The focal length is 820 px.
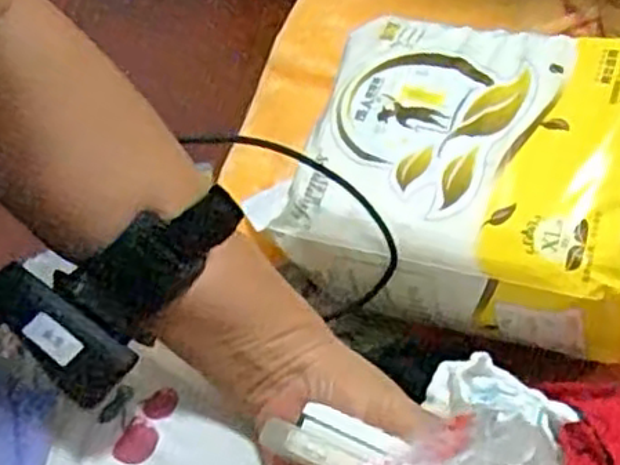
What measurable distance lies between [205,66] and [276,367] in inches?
20.67

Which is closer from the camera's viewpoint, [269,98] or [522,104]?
[522,104]

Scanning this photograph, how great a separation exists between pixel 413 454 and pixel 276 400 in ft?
0.315

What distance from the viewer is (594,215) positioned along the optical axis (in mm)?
519

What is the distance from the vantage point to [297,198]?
607 millimetres

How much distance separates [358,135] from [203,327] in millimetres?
255

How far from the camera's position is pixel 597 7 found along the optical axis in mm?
801

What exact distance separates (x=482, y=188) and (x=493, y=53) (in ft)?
0.442

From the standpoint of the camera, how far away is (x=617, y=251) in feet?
1.706

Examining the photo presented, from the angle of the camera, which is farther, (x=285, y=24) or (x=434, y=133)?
(x=285, y=24)

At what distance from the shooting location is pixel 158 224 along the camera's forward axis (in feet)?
1.272

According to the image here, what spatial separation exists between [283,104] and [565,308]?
41.2 centimetres

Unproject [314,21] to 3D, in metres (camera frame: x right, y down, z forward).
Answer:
(0.007, -0.218, 0.855)

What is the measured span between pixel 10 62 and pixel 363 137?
293 mm

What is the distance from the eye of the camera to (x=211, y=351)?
0.398 meters

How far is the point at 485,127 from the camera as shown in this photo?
1.893 feet

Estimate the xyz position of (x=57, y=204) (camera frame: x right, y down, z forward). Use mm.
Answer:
(-104, -13, 382)

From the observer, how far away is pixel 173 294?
394mm

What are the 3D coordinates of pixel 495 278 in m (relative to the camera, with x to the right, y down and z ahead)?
(0.123, 0.030, 0.536)

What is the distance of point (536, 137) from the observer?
56.0 centimetres
